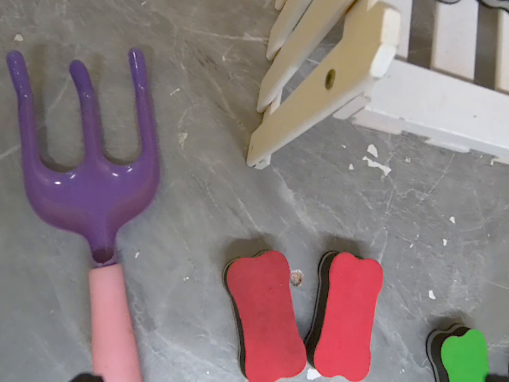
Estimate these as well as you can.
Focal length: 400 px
Check whether the width of the red eraser seen at (258, 278) is under 2 centimeters. Reply YES or NO. -> NO
Estimate the distance between the camera and the red eraser seen at (258, 278). (Unit: cm) -> ~23.9 centimeters
